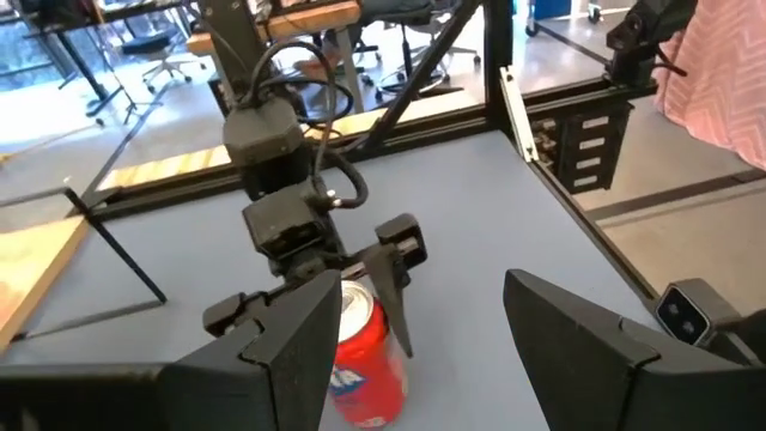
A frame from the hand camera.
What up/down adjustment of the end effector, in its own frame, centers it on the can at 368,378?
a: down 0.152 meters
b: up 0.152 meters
a
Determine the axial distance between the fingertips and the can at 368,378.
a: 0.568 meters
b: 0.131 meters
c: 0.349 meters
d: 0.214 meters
b
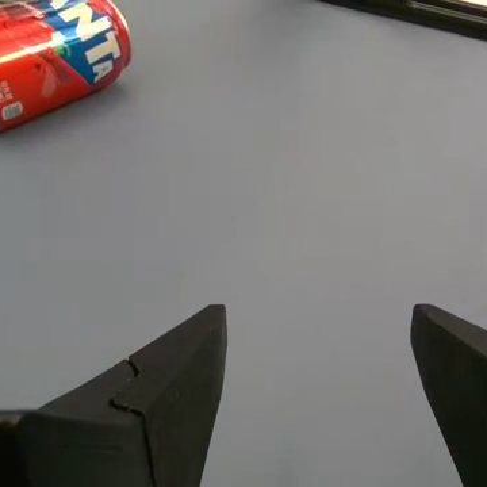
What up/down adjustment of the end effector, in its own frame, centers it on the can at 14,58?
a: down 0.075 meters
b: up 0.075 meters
b
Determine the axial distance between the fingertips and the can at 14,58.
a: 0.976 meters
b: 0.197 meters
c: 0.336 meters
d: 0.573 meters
b
